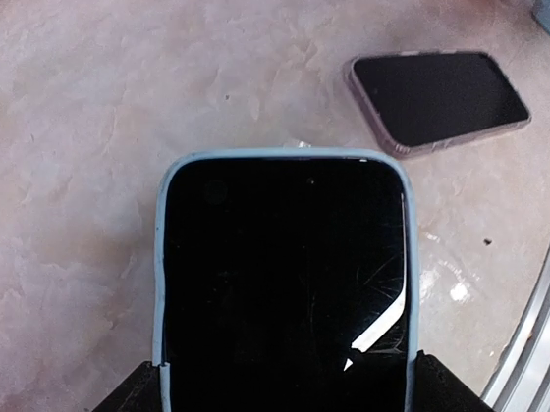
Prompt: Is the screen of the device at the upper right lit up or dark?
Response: Dark

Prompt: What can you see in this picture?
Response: A dark, glossy device with a pale blue edge is close to you at the bottom, with a phone in a pinkish clear-looking case lying behind it on a pale surface.

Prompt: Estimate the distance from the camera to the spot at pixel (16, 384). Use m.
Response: Approx. 0.131 meters.

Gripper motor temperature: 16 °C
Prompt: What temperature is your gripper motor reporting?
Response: The gripper motor is reporting 16 °C.

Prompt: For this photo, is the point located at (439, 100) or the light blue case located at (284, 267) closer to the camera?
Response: The light blue case.

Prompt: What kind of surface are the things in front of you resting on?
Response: They are on a pale, pinkish-beige surface with a mottled, marble-like look.

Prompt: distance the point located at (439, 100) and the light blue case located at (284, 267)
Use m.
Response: Approx. 0.196 meters.

